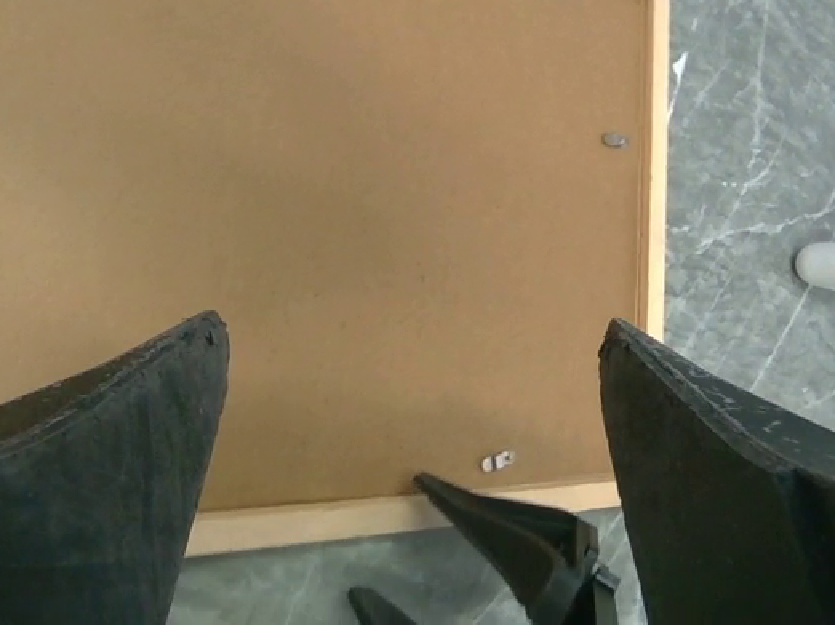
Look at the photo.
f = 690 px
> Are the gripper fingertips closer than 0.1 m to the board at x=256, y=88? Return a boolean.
False
